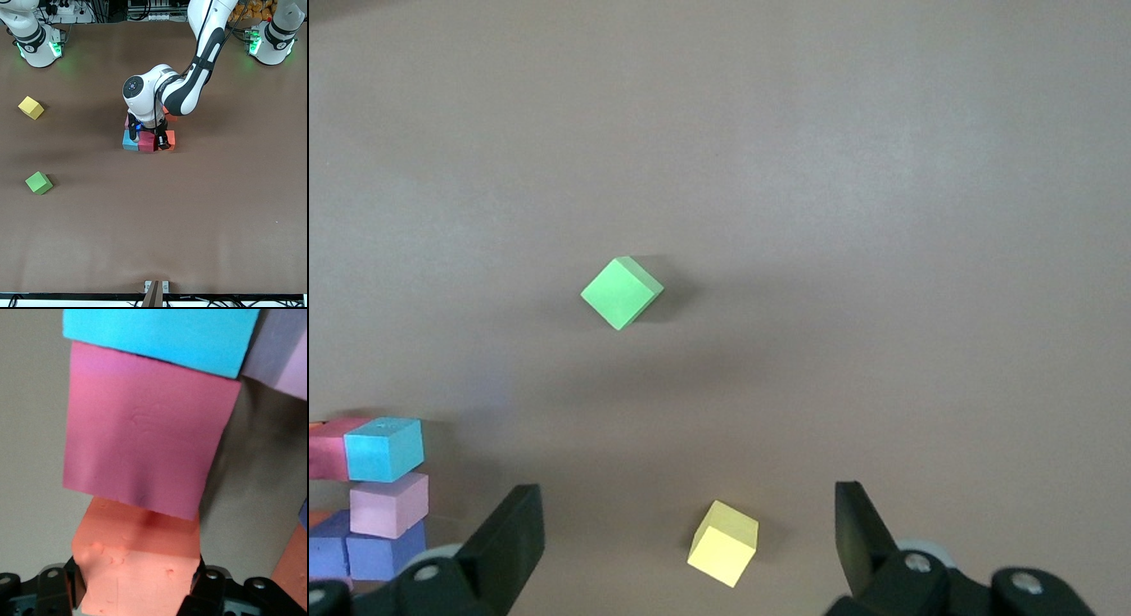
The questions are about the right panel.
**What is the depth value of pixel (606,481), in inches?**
25.7 in

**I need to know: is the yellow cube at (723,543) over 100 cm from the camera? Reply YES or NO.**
NO

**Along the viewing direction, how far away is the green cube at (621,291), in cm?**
54.2 cm

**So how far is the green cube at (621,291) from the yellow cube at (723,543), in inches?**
12.7 in

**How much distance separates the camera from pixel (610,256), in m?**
0.604 m

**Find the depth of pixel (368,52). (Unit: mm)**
593 mm

